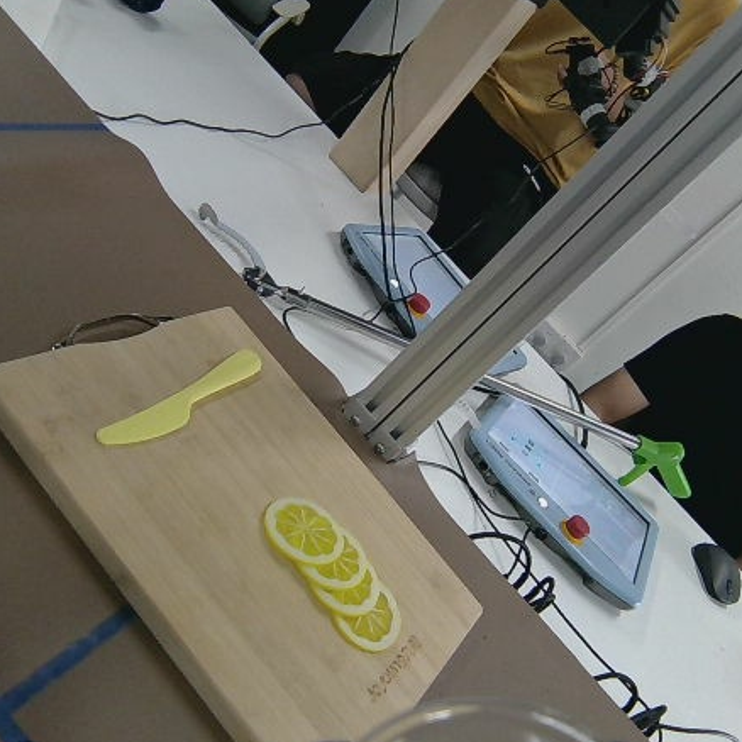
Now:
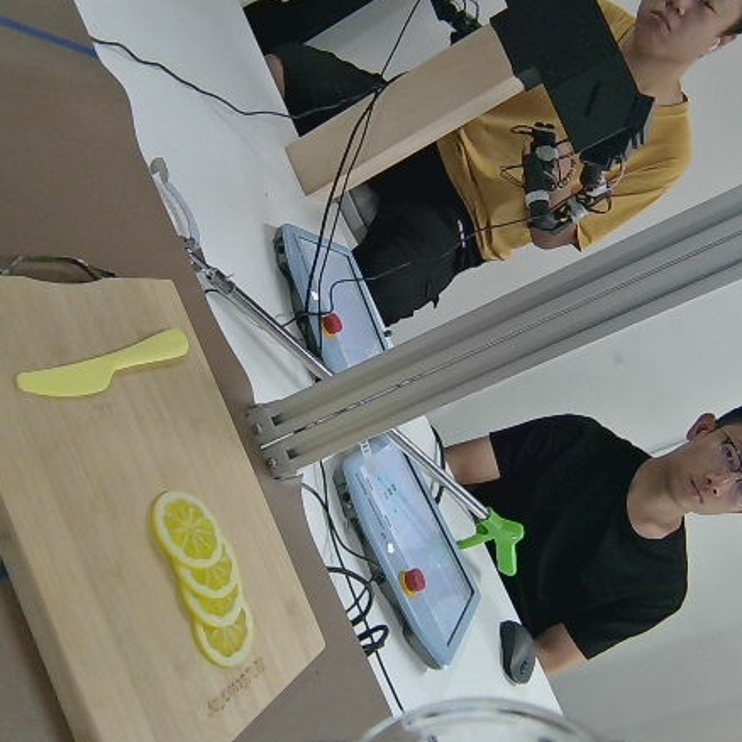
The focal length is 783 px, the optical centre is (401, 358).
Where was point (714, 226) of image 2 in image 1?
[734, 50]
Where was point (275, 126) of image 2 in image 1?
[312, 137]
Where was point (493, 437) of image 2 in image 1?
[630, 366]
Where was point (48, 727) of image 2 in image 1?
out of view
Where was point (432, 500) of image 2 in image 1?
[578, 445]
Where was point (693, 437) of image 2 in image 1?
out of view
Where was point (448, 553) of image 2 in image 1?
[609, 492]
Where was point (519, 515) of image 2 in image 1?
[678, 435]
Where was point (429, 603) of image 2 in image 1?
[601, 546]
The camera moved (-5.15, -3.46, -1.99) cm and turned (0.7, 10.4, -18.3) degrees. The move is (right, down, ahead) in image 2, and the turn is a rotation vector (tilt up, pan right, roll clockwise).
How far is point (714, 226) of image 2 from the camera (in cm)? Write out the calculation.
In image 1: (734, 50)
Lens distortion: small
Without the rotation = (734, 50) rotated by (-0.7, -10.4, 18.3) degrees = (649, 171)
Parallax in x = 649 - 714 = -65 px
Pixels from centre = 649 - 401 = 248 px
Depth = (focal length · move right - pixels from centre · move ahead) / parallax = (783 · (-5.15) - 248 · (-1.99)) / (-65) = (-4032.45 - (-493.52)) / (-65) = -3538.93 / (-65) = 54.4 cm
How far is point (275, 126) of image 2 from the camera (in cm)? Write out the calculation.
In image 1: (312, 137)
Lens distortion: small
Without the rotation = (312, 137) rotated by (-0.7, -10.4, 18.3) degrees = (242, 101)
Parallax in x = 242 - 275 = -33 px
Pixels from centre = 242 - 401 = -159 px
Depth = (focal length · move right - pixels from centre · move ahead) / parallax = (783 · (-5.15) - (-159) · (-1.99)) / (-33) = (-4032.45 - 316.41) / (-33) = -4348.86 / (-33) = 131.8 cm
